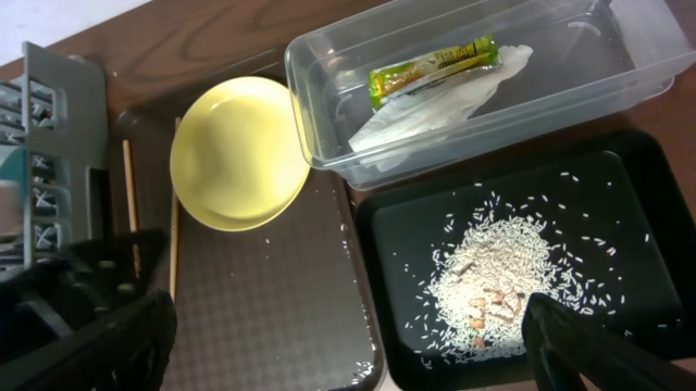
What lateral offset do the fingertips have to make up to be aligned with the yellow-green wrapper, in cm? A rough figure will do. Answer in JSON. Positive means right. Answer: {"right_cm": 9}
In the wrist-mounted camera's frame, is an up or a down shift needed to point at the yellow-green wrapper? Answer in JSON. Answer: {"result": "up"}
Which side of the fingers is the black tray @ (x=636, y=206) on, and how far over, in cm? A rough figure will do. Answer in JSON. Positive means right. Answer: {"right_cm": 27}
